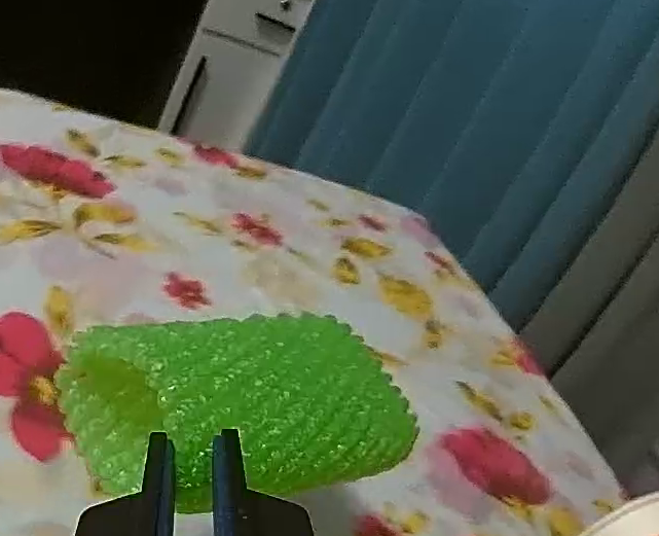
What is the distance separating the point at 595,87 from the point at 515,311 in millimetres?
282

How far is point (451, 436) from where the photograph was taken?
0.374 meters

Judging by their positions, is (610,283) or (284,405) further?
(610,283)

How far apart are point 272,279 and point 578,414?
0.418 m

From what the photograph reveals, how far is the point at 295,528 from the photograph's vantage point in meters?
0.089

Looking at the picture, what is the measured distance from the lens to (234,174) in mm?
547

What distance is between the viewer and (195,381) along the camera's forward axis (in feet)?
0.457

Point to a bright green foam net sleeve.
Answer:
[264,395]

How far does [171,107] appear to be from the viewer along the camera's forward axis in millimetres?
1349

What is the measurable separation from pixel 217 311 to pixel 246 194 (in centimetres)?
18.5

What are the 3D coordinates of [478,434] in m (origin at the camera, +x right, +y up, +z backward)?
(0.100, -0.106, -0.392)

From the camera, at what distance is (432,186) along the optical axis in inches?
35.77

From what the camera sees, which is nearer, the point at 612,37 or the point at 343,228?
the point at 343,228

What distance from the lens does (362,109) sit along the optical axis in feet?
3.593

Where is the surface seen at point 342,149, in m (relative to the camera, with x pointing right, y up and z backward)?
(0.028, 0.213, -1.125)

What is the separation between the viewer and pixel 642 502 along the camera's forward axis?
0.213 meters

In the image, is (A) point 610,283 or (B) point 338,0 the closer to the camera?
(A) point 610,283

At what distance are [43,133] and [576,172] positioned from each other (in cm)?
55.8
